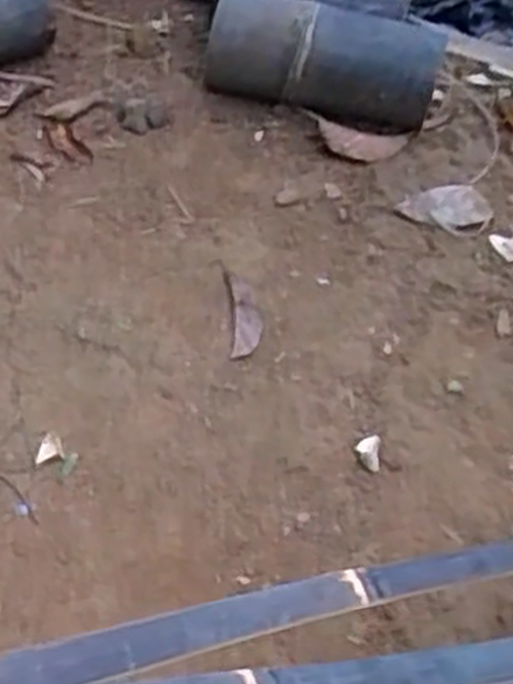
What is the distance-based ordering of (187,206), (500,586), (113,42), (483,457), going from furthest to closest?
1. (113,42)
2. (187,206)
3. (483,457)
4. (500,586)

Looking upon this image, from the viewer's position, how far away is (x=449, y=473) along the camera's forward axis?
846 mm

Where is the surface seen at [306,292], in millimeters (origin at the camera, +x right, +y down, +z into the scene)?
(45, -45, 976)

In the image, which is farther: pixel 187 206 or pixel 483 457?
pixel 187 206

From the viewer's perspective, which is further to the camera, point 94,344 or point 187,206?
point 187,206

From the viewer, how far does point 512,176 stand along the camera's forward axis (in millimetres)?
1140

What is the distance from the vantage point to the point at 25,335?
86.7 cm

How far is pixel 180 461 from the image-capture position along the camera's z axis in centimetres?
80.8

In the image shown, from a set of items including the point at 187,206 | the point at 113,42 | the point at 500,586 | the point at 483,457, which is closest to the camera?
the point at 500,586

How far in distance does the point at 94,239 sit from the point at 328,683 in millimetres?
614

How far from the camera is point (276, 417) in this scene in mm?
848

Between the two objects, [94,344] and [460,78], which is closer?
[94,344]

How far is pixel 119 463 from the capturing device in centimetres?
79.3

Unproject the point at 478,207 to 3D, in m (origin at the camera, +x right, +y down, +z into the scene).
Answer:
(0.226, -0.134, 1.090)

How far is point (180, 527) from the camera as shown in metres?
0.767

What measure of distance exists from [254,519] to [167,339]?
7.73 inches

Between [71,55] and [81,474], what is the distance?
0.627 meters

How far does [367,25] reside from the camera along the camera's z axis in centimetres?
116.1

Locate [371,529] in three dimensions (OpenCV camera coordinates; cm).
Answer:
(9.3, 15.4, 80.4)

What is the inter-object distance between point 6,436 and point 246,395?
0.698 ft

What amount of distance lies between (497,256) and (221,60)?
1.200ft

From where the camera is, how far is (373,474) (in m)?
0.832

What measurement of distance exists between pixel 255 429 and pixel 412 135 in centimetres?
47.6
